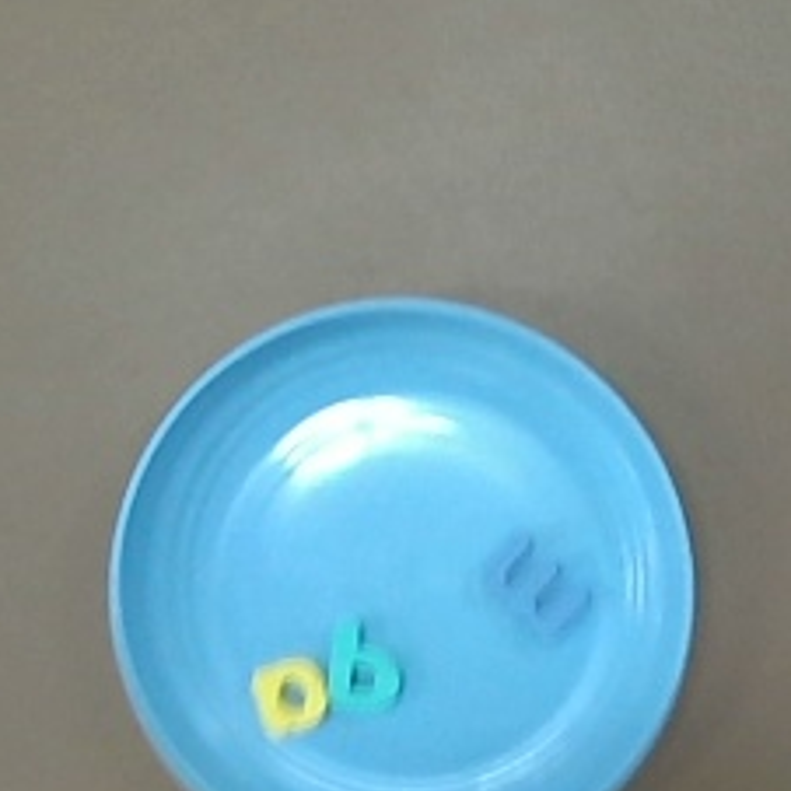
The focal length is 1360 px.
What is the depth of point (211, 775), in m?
0.468
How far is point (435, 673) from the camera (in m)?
0.479
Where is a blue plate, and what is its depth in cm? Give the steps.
Pixel: (418, 442)
Endpoints: (110, 591), (694, 591)
Apparent size = 694 - 110 = 584 px
Physical size ≈ 19.8 cm
Distance from the camera = focal length × physical size / apparent size = 1360 × 19.8 / 584 = 46.1 cm
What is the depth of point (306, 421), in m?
0.473
